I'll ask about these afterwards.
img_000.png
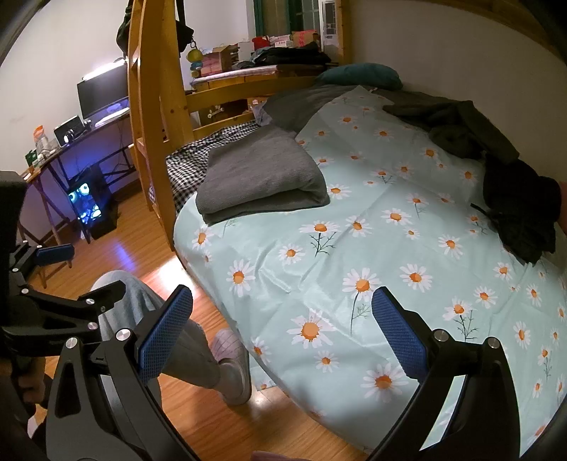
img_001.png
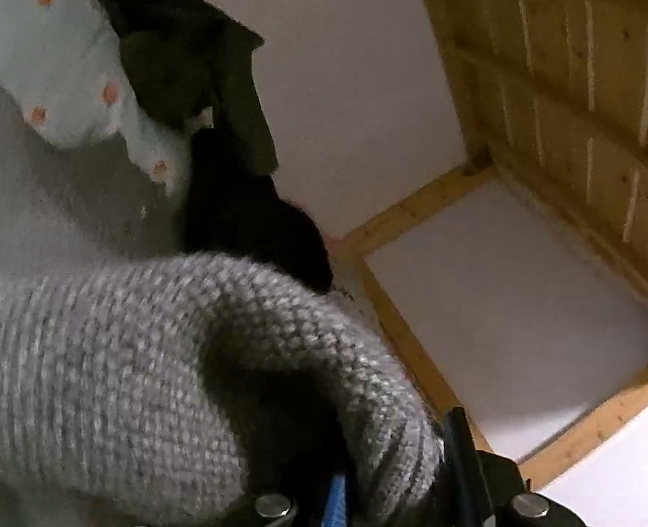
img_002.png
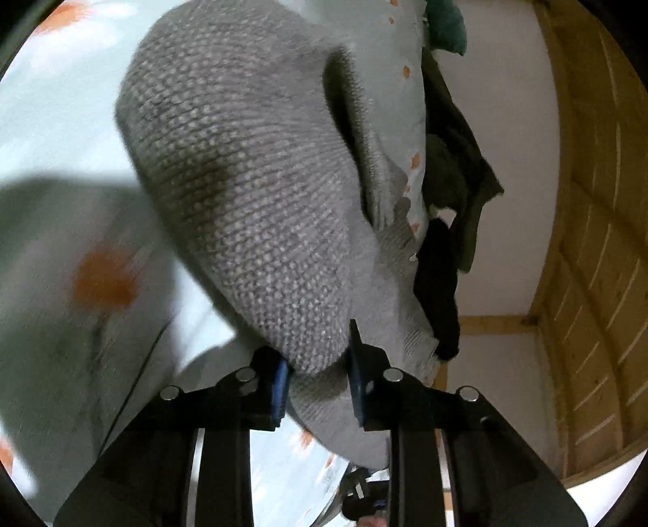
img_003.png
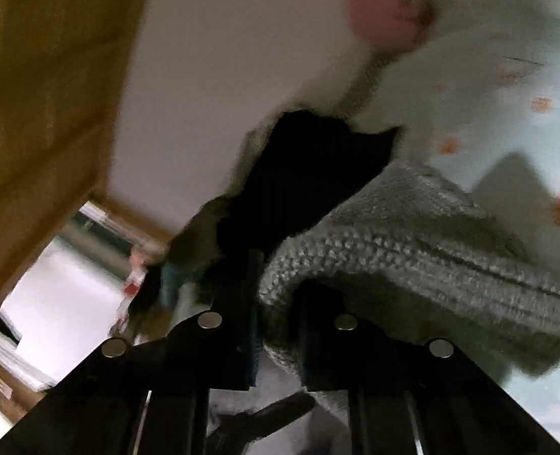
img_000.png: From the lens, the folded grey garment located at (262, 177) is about 41 cm away.
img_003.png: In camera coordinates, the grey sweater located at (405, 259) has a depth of 8 cm.
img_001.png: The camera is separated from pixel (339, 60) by 127 cm.
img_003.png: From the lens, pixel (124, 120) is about 126 cm away.
